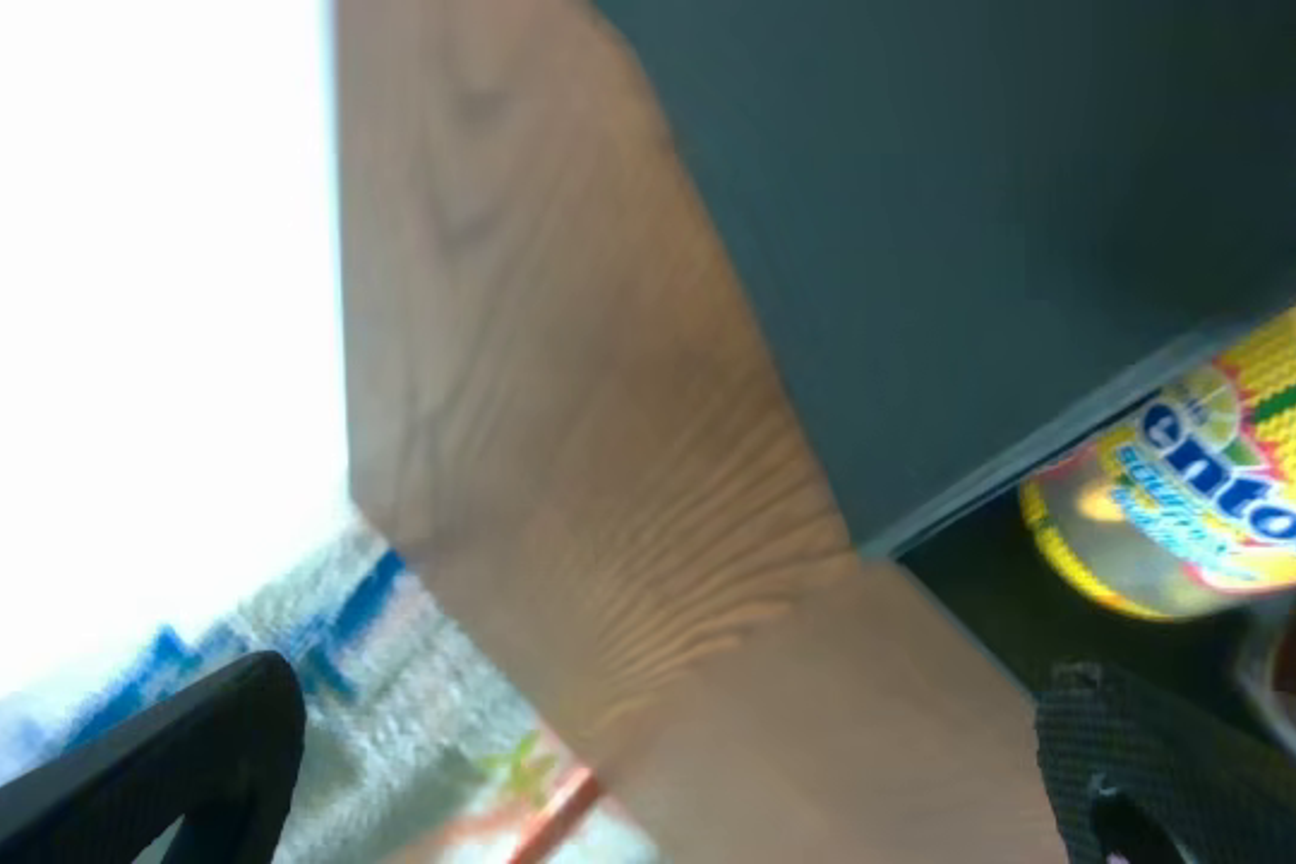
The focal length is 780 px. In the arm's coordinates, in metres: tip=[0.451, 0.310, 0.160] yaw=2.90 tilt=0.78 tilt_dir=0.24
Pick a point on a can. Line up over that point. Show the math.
Can: at (1258, 488)
Going straight down, the gripper lands at: (985, 373)
Gap right in the picture ≈ 0.048 m
Gap up in the picture ≈ -0.009 m
Picture right, in the arm's axes = (cos(yaw), sin(yaw)) = (cos(2.90), sin(2.90)) = (-0.971, 0.239)
Picture up, in the arm's axes = (-sin(yaw), cos(yaw)) = (-0.239, -0.971)
Move = gap right × picture right + gap up × picture up = 0.048 × (-0.971, 0.239) + (-0.009) × (-0.239, -0.971) = (-0.044, 0.020) m
New position = tip + move = (0.451, 0.310) + (-0.044, 0.020) = (0.407, 0.330) m
Distance to move = √((-0.044)² + 0.020²) = 0.048 m
Already lined up (within 0.02 m)? 0.048 ≥ 0.02, so no
